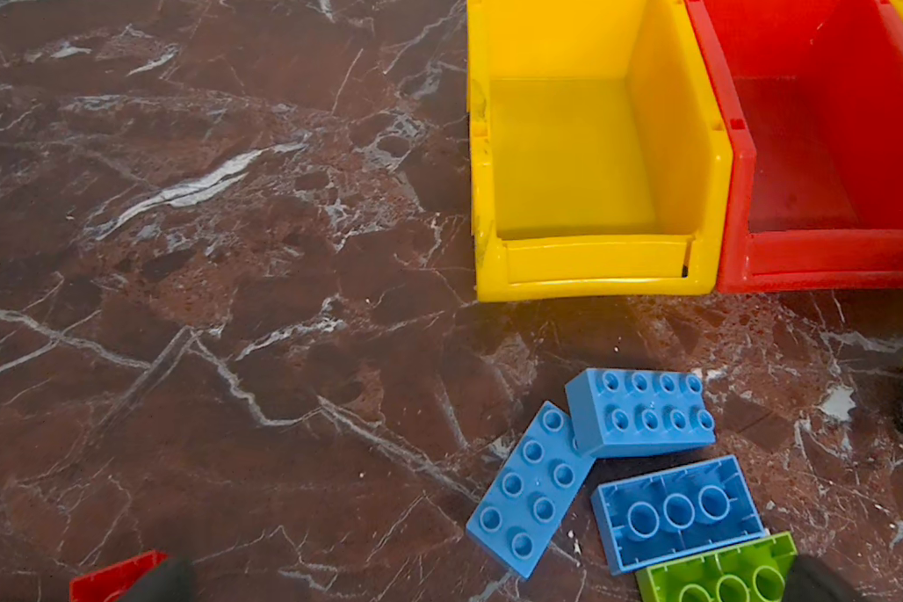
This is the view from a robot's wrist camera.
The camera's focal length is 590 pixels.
### The yellow bin near (593, 113) stays put; to reach it, must the green brick near (716, 593) move farther from the camera or closer to it?
farther

### depth check: moving the yellow bin near (593, 113) to the blue lego near (529, 497), does it go closer to the camera or farther from it?
closer

### In the photo, does the blue lego near (529, 497) lie right or left of the green brick near (716, 593)?
left

### In this wrist photo, which way must the yellow bin near (593, 113) be shifted sideways to sit at the horizontal centre?
left

### From the yellow bin near (593, 113), is the blue lego near (529, 497) down or up in the frame?
down

